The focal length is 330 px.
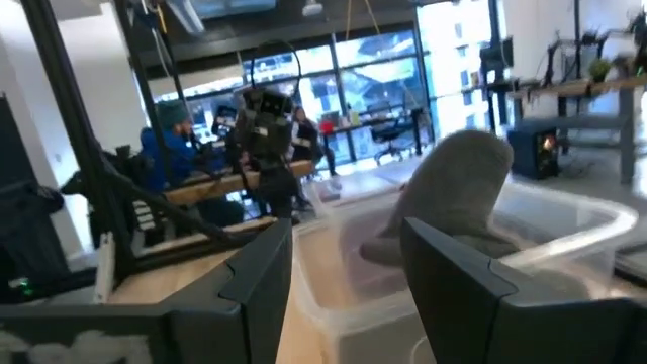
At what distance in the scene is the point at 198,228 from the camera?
2.468ft

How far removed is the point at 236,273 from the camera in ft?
0.221

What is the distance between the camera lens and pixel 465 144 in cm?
28.0

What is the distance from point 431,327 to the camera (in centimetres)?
8.5

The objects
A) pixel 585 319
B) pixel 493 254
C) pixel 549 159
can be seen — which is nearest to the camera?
pixel 585 319

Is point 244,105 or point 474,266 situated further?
point 244,105

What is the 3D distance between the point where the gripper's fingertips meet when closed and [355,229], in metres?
0.284

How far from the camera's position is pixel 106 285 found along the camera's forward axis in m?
0.652

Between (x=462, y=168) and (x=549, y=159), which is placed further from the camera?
(x=549, y=159)

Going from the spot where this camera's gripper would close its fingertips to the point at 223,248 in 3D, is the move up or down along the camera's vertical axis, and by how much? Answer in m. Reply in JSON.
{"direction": "down", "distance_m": 0.135}

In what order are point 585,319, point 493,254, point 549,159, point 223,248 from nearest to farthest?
point 585,319 → point 493,254 → point 223,248 → point 549,159

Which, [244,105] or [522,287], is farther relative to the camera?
[244,105]

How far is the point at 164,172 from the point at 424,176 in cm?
200.2

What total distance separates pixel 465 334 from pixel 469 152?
0.787 feet

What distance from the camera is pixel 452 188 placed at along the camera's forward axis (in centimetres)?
27.6

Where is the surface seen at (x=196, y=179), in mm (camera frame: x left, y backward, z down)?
(780, -2015, -19)

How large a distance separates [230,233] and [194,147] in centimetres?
154.5

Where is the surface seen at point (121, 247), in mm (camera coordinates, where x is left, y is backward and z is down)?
(447, -722, 143)

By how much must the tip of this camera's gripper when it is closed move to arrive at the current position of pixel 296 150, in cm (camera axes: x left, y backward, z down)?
(6.0, -50.1, -7.9)

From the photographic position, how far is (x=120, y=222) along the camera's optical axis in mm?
724

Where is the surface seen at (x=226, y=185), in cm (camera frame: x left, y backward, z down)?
(54.7, -185.9, 1.7)

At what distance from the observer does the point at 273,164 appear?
72.6 centimetres

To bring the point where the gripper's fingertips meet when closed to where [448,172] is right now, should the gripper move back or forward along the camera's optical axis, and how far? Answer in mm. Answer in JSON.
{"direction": "forward", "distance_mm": 166}

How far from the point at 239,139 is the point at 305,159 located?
0.129 m

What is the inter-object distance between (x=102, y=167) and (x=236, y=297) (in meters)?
0.783

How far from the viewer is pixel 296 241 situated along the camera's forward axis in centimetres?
35.0

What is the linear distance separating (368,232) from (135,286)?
1.798ft
